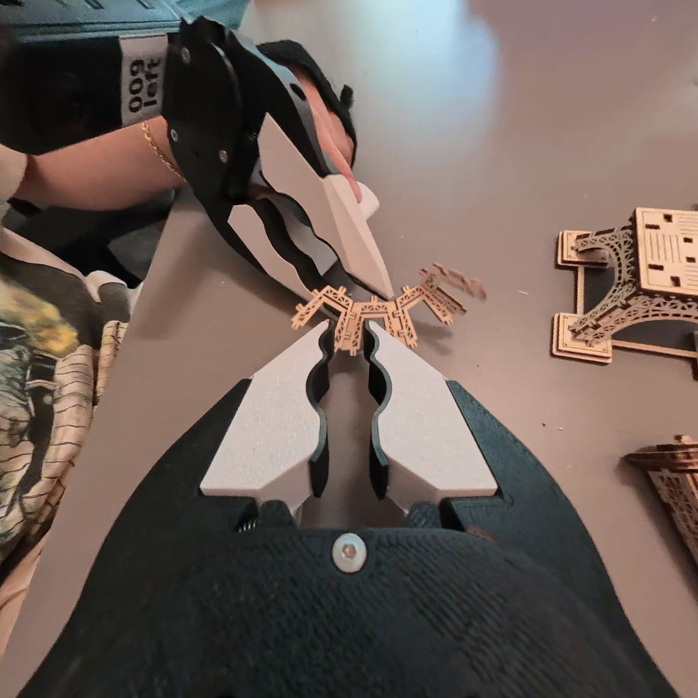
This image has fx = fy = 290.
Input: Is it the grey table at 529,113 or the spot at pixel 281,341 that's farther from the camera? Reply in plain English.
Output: I'd go with the grey table at 529,113.
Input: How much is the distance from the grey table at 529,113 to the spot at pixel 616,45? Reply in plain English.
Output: 10.7 centimetres or so.
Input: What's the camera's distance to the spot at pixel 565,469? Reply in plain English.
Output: Around 13.1 centimetres.
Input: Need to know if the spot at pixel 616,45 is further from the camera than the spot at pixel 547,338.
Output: yes
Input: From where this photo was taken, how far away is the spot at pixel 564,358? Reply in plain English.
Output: It's roughly 15.1 centimetres from the lens.
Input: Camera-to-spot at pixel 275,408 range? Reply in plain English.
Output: It's roughly 8.3 centimetres from the lens.
